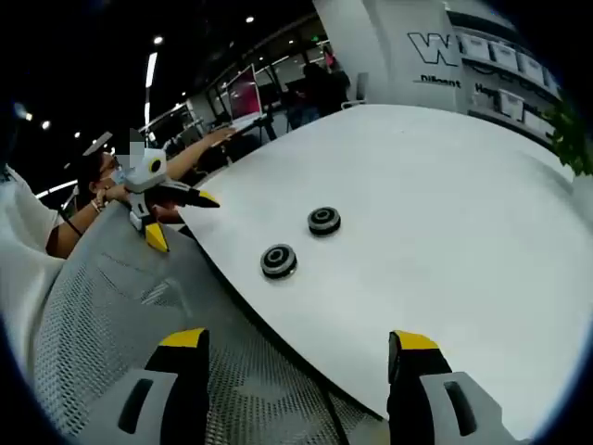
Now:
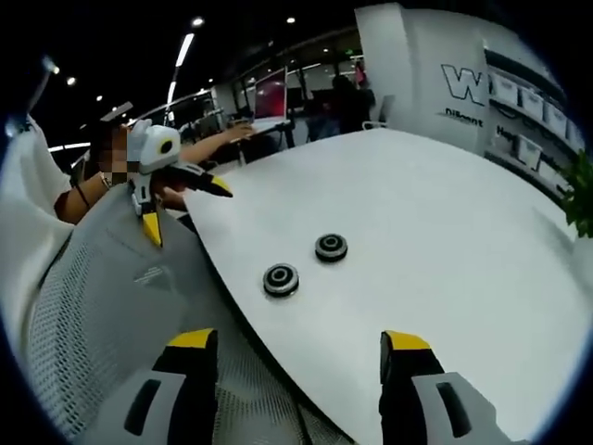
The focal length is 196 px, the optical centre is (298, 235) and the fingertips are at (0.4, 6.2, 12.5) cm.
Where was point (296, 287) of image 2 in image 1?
[294, 265]
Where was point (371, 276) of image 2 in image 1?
[368, 242]
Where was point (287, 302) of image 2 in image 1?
[287, 282]
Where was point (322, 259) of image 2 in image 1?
[316, 232]
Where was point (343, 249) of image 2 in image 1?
[336, 220]
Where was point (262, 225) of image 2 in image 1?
[254, 215]
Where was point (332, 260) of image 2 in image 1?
[326, 233]
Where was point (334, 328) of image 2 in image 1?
[338, 300]
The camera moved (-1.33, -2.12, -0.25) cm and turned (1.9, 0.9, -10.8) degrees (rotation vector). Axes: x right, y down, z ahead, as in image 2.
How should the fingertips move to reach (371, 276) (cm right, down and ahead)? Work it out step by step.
Same point in image 1: (368, 242)
Lens distortion: too large to triangulate
Depth ≈ 23.0 cm
Right of the camera ≈ 9.0 cm
Down from the camera ≈ 5.2 cm
From the fingertips = (right, down, depth) − fingertips = (9.0, 5.2, 23.0) − (0.4, 6.2, 12.5) = (8.6, -1.0, 10.5) cm
If I closed now, would that point be between the fingertips? no
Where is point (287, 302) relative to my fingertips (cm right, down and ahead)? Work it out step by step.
Same point in image 1: (287, 282)
Lens distortion: too large to triangulate
Depth ≈ 21.9 cm
Right of the camera ≈ -1.3 cm
Down from the camera ≈ 7.8 cm
From the fingertips = (right, down, depth) − fingertips = (-1.3, 7.8, 21.9) − (0.4, 6.2, 12.5) = (-1.7, 1.6, 9.4) cm
If I closed now, would that point be between the fingertips? no
